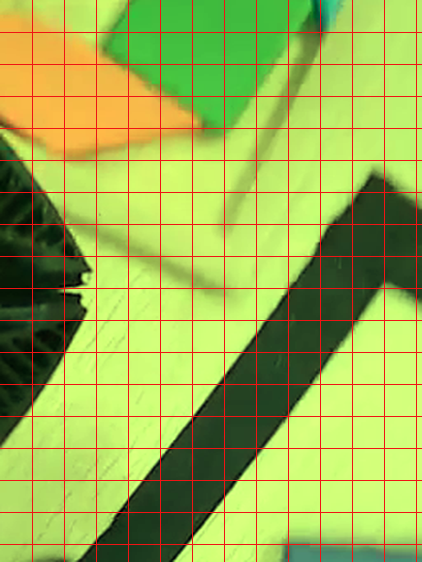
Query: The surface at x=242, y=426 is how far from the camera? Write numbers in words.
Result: Eighteen centimetres.
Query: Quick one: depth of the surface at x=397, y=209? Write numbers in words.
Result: Eighteen centimetres.
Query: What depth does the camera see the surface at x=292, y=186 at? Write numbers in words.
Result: Eighteen centimetres.
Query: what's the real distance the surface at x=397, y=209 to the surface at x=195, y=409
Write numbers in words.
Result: Seven centimetres.
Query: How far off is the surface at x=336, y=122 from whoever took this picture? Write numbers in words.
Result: Eighteen centimetres.
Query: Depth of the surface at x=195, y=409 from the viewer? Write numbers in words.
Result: Eighteen centimetres.
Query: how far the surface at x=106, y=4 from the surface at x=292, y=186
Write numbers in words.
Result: Six centimetres.
